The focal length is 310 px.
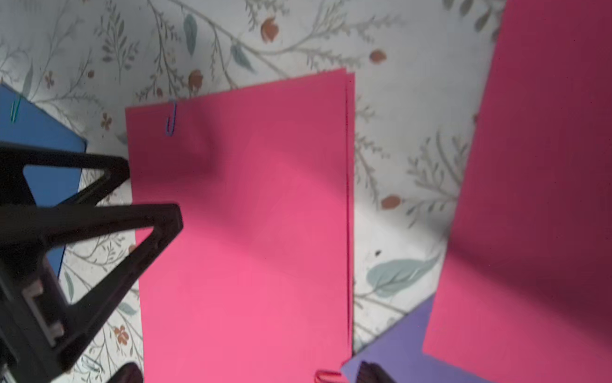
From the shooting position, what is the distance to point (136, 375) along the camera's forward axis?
0.266ft

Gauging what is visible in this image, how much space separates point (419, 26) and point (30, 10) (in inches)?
12.40

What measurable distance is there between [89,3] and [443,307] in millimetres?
291

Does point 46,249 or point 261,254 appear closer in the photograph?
point 46,249

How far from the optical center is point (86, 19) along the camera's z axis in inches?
8.53

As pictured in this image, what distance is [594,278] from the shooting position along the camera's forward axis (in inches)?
5.02

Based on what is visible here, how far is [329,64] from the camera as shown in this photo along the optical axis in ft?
0.514

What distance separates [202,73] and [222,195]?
0.069 meters

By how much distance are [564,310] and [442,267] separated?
4.0 cm

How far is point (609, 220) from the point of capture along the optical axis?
126 mm

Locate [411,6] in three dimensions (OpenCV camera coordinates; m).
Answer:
(0.042, -0.072, 0.144)

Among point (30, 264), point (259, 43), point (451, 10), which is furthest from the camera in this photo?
point (259, 43)

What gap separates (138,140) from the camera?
0.665ft

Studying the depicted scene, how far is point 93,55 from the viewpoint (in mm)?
216

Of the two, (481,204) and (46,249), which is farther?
(481,204)

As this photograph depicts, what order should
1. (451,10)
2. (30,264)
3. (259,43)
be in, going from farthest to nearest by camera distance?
(259,43), (451,10), (30,264)

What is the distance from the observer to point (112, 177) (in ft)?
0.642

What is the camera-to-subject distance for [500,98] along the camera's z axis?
13.5cm

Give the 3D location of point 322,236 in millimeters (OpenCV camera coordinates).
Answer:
(7, 21, 161)

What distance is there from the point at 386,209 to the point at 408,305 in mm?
41

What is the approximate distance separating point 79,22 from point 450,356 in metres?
0.309

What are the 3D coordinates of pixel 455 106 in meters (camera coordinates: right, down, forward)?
(0.058, -0.032, 0.140)

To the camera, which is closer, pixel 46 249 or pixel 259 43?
pixel 46 249
